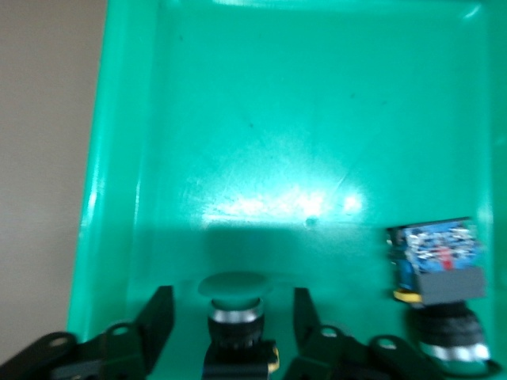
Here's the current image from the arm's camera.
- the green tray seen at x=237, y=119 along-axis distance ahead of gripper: 3.8 cm.
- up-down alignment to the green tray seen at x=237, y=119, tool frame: 10.1 cm up.
